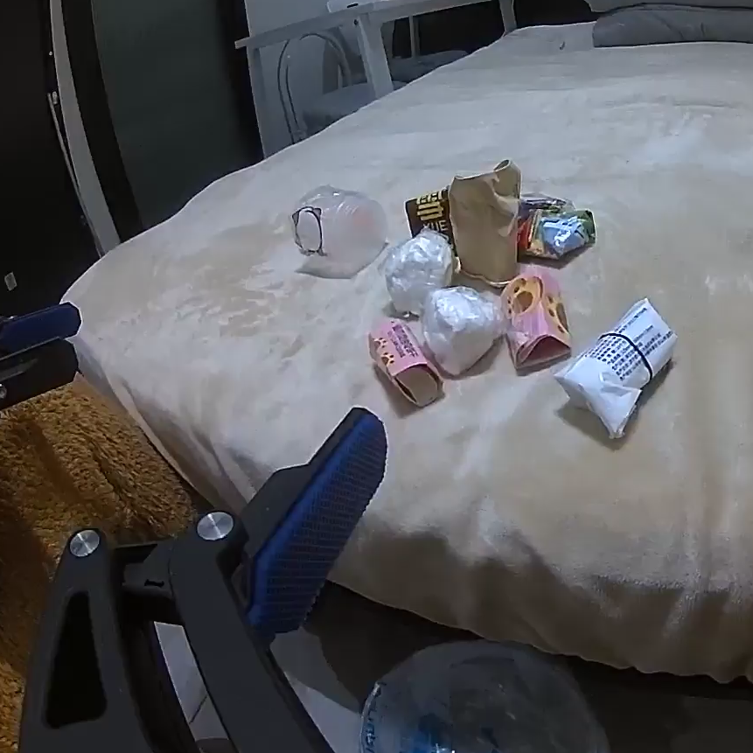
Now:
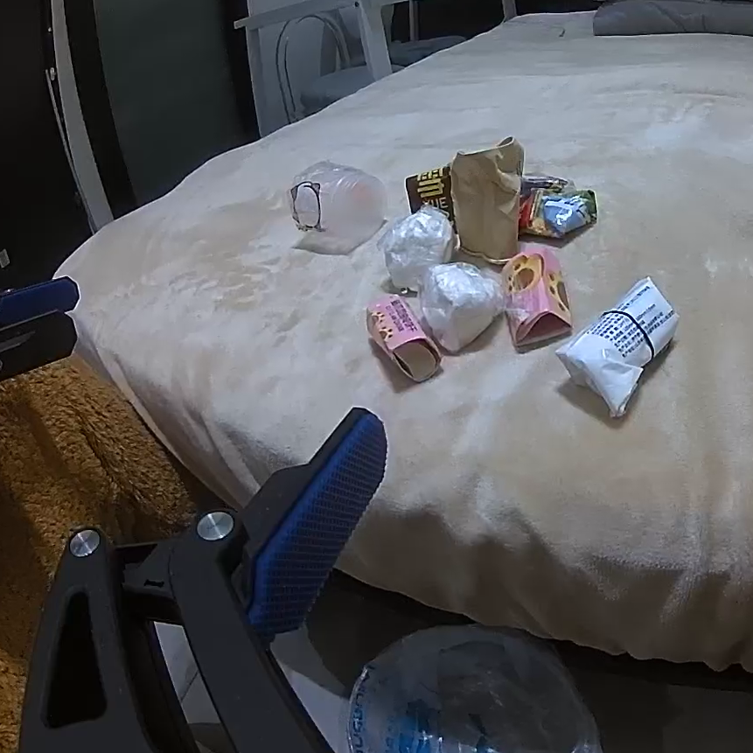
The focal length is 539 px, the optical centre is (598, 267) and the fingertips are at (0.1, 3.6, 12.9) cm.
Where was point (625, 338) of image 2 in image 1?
[622, 361]
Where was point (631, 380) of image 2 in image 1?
[630, 402]
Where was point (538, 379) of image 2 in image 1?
[538, 402]
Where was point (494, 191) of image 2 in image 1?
[492, 214]
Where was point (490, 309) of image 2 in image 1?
[490, 332]
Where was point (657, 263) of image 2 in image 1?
[655, 283]
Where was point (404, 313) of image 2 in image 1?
[405, 338]
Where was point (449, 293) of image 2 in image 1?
[448, 318]
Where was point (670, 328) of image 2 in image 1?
[668, 349]
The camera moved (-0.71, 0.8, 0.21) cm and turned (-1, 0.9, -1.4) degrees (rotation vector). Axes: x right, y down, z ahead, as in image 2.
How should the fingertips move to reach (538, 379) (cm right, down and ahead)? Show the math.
In image 1: (538, 402)
Lens distortion: too large to triangulate
Depth: about 31.2 cm
Right of the camera = (x - centre x) * depth / focal length = (538 - 598) * 31.2 / 539 = -3.5 cm
Down from the camera = (y - centre y) * depth / focal length = (379 - 267) * 31.2 / 539 = 6.5 cm
From the fingertips = (right, down, depth) - fingertips = (-3.5, 6.5, 31.2) - (0.1, 3.6, 12.9) = (-3.6, 2.9, 18.3) cm
Between the fingers? no
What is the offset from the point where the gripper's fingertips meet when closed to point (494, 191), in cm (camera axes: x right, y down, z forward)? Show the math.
In image 1: (492, 214)
Lens distortion: too large to triangulate
Depth: about 37.2 cm
Right of the camera: about -7.3 cm
Down from the camera: about -5.4 cm
From the fingertips = (right, down, depth) - fingertips = (-7.3, -5.4, 37.2) - (0.1, 3.6, 12.9) = (-7.4, -9.0, 24.3) cm
Between the fingers? no
